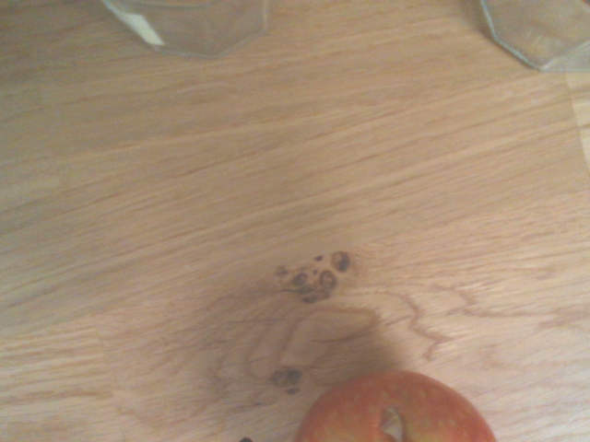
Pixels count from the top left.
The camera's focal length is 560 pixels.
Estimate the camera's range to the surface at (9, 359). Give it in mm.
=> 227
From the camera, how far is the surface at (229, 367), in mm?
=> 234
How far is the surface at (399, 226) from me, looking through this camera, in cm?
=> 24.0
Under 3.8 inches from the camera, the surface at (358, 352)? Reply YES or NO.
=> NO.
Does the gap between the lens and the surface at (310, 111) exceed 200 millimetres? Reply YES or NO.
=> YES.
